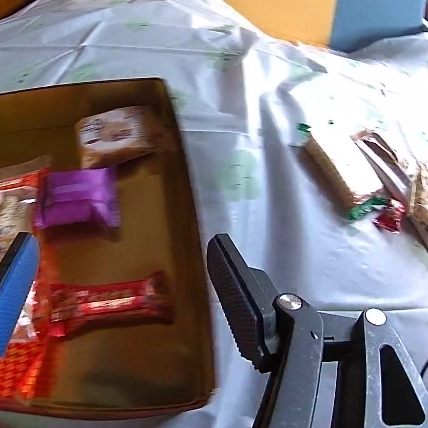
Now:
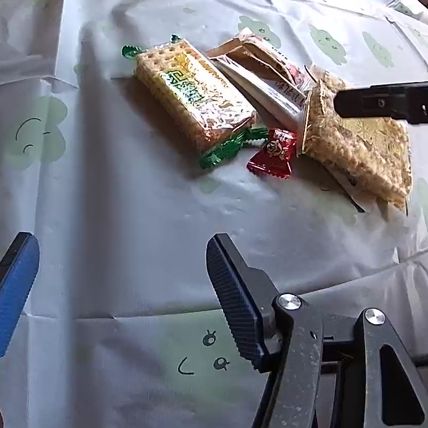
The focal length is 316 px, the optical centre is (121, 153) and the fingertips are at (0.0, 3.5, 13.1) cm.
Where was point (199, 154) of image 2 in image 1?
[348, 209]
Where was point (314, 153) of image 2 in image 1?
[415, 216]
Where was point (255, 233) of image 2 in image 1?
[376, 267]
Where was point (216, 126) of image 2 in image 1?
[360, 192]
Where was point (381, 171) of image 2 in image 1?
out of view
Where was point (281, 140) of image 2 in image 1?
[395, 207]
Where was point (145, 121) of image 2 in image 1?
[312, 181]
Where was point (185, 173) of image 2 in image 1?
[338, 221]
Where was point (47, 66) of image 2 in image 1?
[242, 126]
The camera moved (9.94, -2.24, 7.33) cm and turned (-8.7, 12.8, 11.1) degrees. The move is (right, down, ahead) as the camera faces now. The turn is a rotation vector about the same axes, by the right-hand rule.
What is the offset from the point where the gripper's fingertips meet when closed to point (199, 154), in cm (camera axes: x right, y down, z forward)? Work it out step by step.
Same point in image 1: (348, 209)
Lens distortion: too large to triangulate
Depth by eye ≈ 19.5 cm
Right of the camera = (x − centre x) × depth / focal length = (199 − 121) × 19.5 / 316 = 4.8 cm
Down from the camera = (y − centre y) × depth / focal length = (154 − 153) × 19.5 / 316 = 0.1 cm
Offset = (right, down, depth) − fingertips = (4.8, 0.1, 19.5) − (0.0, 3.5, 13.1) = (4.8, -3.4, 6.4) cm
Is that point where the fingertips would close? no
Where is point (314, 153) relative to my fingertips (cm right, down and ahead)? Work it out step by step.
Same point in image 1: (415, 216)
Lens distortion: too large to triangulate
Depth by eye ≈ 18.2 cm
Right of the camera ≈ 12.8 cm
Down from the camera ≈ 0.0 cm
Offset = (right, down, depth) − fingertips = (12.8, 0.0, 18.2) − (0.0, 3.5, 13.1) = (12.8, -3.5, 5.1) cm
Is that point where the fingertips would close? no
